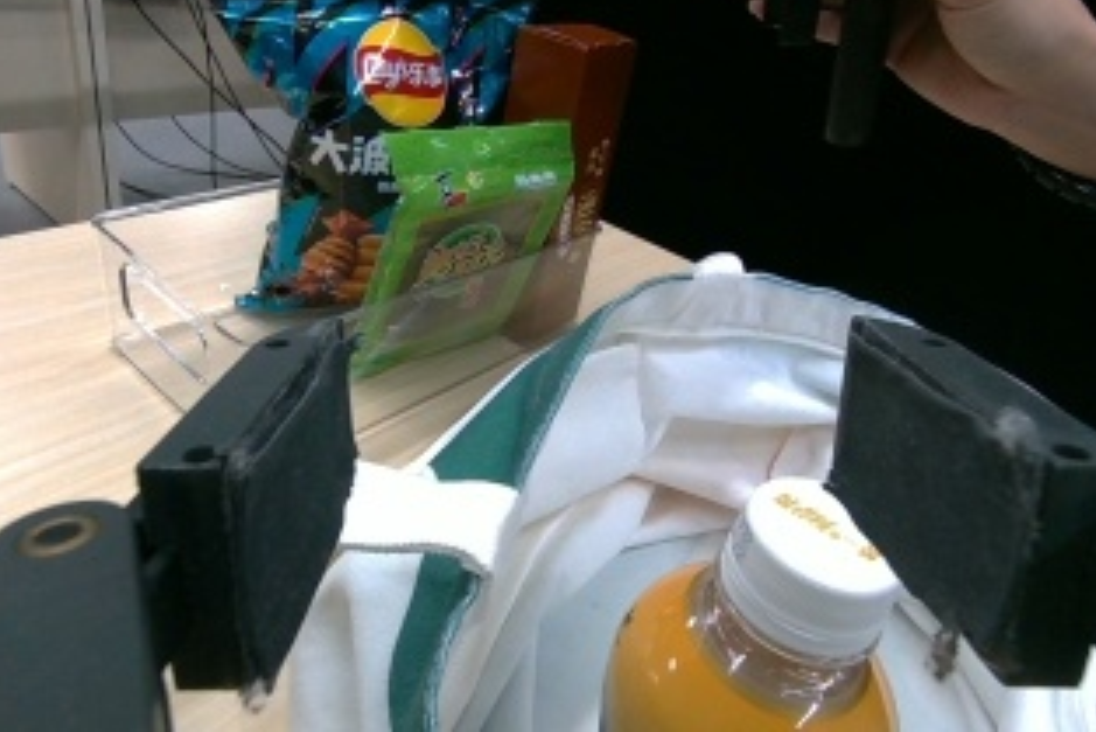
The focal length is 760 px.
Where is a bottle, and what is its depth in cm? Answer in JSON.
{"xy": [744, 646], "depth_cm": 14.3}
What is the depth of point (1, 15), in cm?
137.2
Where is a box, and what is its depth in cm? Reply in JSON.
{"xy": [576, 57], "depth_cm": 40.2}
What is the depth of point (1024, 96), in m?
0.338
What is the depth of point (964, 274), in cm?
111.3
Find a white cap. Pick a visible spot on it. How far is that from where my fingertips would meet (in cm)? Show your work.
Where the fingertips would meet: pixel (605, 355), depth ≈ 11.2 cm
White cap: pixel (810, 586), depth ≈ 13.2 cm
Ahead = object depth − fingertip depth = 13.2 − 11.2 = 2.0 cm
Right of the fingertips ≈ 3.8 cm
Down from the fingertips ≈ 4.2 cm
Total distance = √(ahead² + right² + down²) = √(2.0² + 3.8² + 4.2²) = 6.0 cm
